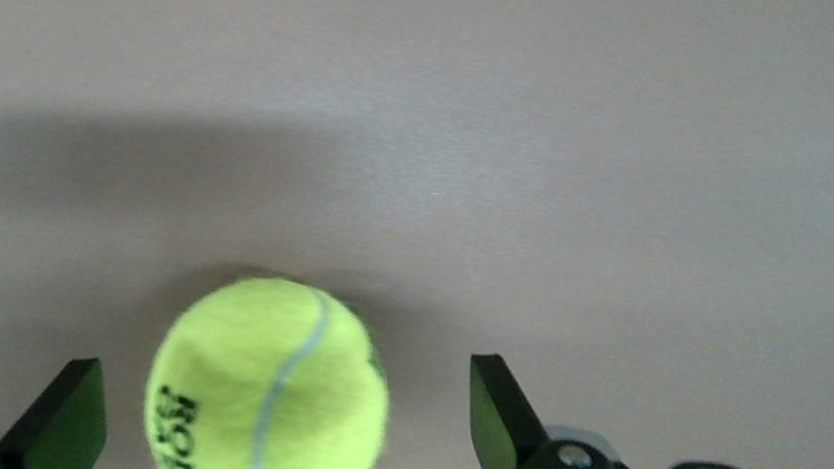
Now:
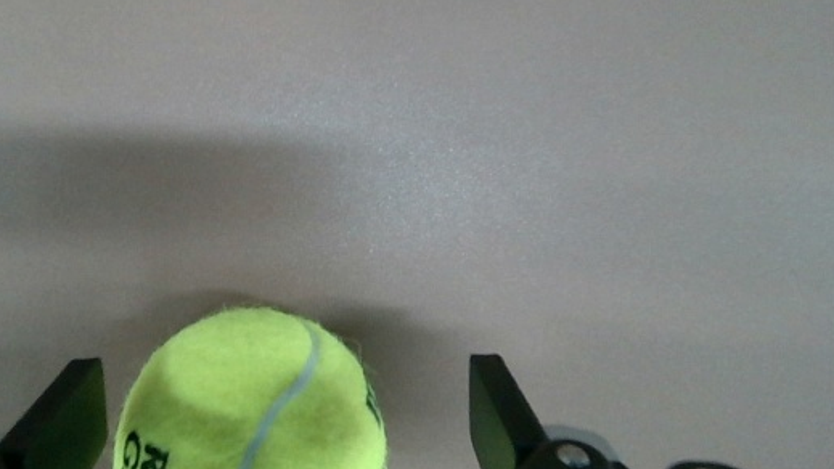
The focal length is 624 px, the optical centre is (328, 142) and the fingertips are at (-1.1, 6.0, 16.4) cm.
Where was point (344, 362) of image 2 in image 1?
[350, 324]
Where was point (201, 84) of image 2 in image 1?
[214, 74]
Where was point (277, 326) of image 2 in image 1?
[289, 293]
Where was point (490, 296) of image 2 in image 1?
[483, 268]
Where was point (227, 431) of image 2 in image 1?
[247, 382]
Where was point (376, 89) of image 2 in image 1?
[377, 78]
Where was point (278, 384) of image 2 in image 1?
[291, 342]
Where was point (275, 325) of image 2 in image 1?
[287, 292]
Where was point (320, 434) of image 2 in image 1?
[329, 386]
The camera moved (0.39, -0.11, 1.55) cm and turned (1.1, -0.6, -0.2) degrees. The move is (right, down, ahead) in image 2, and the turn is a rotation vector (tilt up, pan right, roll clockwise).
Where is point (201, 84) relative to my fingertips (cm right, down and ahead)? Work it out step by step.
Same point in image 1: (214, 74)
Lens distortion: small
With the camera's turn undone = (214, 74) rotated by (-1.1, 0.6, 0.2) degrees = (221, 86)
Disparity in x = 221 - 201 = 20 px
Pixels from centre = 221 - 328 = -107 px
Depth = (focal length * move right - pixels from centre * move ahead) / disparity = (624 * 0.39 - (-107) * 1.55) / 20 = (243.36 - (-165.85)) / 20 = 409.21 / 20 = 20.5 cm
Right of the camera = (x - centre x) * depth / focal length = (201 - 328) * 20.5 / 624 = -4.2 cm
Down from the camera = (y - centre y) * depth / focal length = (84 - 142) * 20.5 / 624 = -1.9 cm
Offset = (right, down, depth) - fingertips = (-4.2, -1.9, 20.5) - (-1.1, 6.0, 16.4) = (-3.1, -7.9, 4.1) cm
Would closing now pinch that exact spot? no
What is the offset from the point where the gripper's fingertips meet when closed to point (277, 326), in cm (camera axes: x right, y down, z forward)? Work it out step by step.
Same point in image 1: (289, 293)
Lens distortion: small
With the camera's turn undone = (289, 293) rotated by (-1.1, 0.6, 0.2) degrees = (295, 306)
Disparity in y = 306 - 326 = -20 px
Pixels from centre = 306 - 142 = 164 px
Depth = (focal length * move down - pixels from centre * move ahead) / disparity = (624 * (-0.11) - 164 * 1.55) / (-20) = (-68.64 - 254.2) / (-20) = -322.84 / (-20) = 16.1 cm
Right of the camera = (x - centre x) * depth / focal length = (277 - 328) * 16.1 / 624 = -1.3 cm
Down from the camera = (y - centre y) * depth / focal length = (326 - 142) * 16.1 / 624 = 4.7 cm
Offset = (right, down, depth) - fingertips = (-1.3, 4.7, 16.1) - (-1.1, 6.0, 16.4) = (-0.2, -1.3, -0.3) cm
Would closing now pinch that exact spot? maybe
